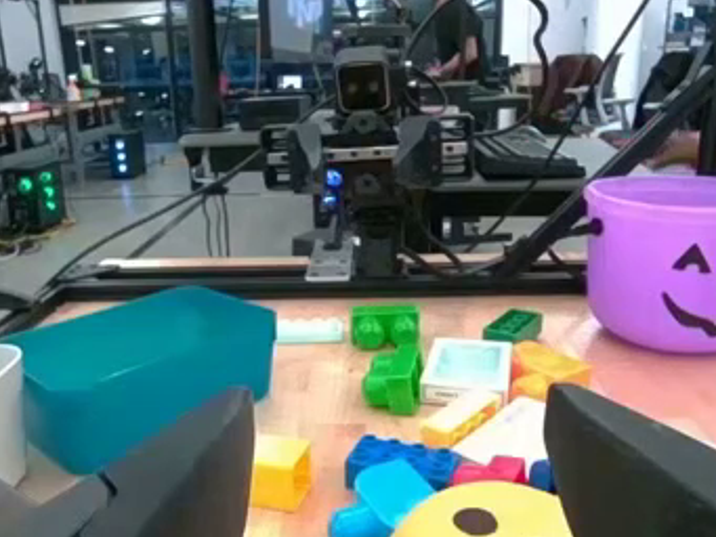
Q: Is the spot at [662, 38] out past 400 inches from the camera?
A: No
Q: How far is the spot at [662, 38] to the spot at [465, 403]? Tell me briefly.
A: 195.0 inches or so.
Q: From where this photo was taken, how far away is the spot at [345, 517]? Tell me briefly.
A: Close to 13.8 inches.
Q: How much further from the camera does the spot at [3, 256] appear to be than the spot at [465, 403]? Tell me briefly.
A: Roughly 144.9 inches farther from the camera.
